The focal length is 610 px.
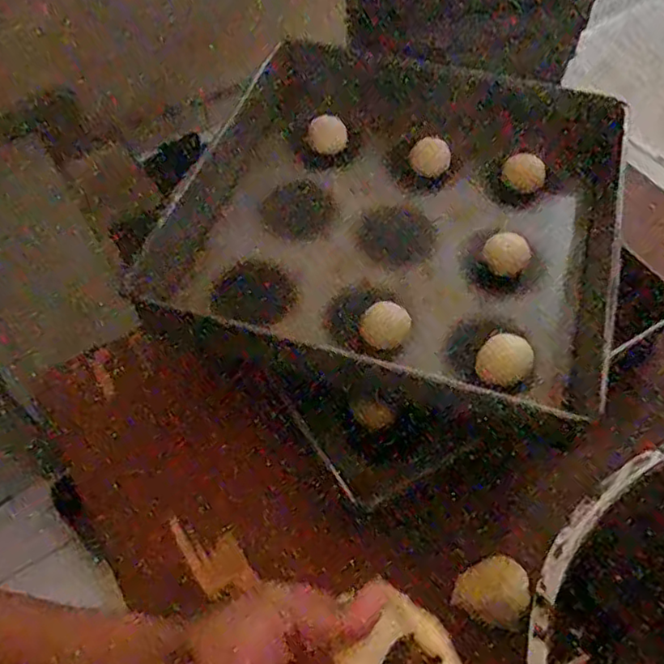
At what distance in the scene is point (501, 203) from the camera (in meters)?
0.687

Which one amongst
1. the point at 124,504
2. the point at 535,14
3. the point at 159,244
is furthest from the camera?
the point at 535,14

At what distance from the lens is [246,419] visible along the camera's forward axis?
531mm

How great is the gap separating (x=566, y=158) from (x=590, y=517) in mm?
422

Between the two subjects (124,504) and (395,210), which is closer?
(124,504)

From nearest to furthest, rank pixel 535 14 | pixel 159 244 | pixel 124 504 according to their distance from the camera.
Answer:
pixel 124 504 < pixel 159 244 < pixel 535 14

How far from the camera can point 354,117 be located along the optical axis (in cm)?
70.3

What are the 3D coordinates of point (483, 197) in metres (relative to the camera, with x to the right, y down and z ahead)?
(0.172, -0.153, 0.689)

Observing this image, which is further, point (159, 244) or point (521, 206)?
point (521, 206)

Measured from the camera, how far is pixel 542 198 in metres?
0.688

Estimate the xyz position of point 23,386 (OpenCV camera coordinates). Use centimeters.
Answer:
(-20.7, 3.7, 40.7)

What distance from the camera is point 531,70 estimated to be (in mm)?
683

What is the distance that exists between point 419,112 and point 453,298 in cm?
23.0

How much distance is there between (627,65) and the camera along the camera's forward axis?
2.332m

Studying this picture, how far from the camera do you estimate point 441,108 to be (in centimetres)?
69.6

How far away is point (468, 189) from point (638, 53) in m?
2.100

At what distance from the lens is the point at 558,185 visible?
0.690 metres

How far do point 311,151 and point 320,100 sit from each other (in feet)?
0.182

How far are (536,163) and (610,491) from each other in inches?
15.43

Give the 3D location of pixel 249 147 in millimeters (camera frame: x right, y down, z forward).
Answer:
(-91, -203, 667)

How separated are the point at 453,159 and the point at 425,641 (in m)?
0.530

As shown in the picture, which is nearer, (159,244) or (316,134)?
(159,244)

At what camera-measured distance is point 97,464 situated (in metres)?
0.467
